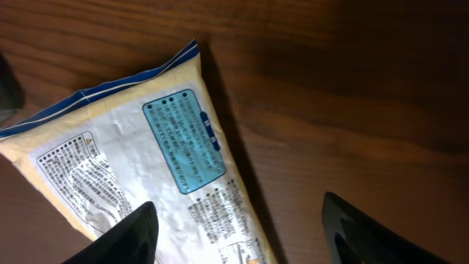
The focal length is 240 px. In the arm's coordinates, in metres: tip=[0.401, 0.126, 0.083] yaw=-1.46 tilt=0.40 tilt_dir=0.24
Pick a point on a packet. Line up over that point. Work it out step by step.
Packet: pixel (122, 147)
Where the gripper would land: (237, 181)
Error right in the picture ≈ -0.067 m
Error up in the picture ≈ 0.024 m
Picture right, in the arm's axes = (cos(yaw), sin(yaw)) = (cos(-1.46), sin(-1.46)) = (0.111, -0.994)
Picture up, in the arm's axes = (-sin(yaw), cos(yaw)) = (0.994, 0.111)
Move = error right · picture right + error up · picture up = -0.067 · (0.111, -0.994) + 0.024 · (0.994, 0.111) = (0.016, 0.069) m
New position = tip + move = (0.401, 0.126) + (0.016, 0.069) = (0.417, 0.195) m
Distance to move = √(0.016² + 0.069²) = 0.071 m
Lined up to begin with (within 0.02 m)? 0.071 ≥ 0.02, so no
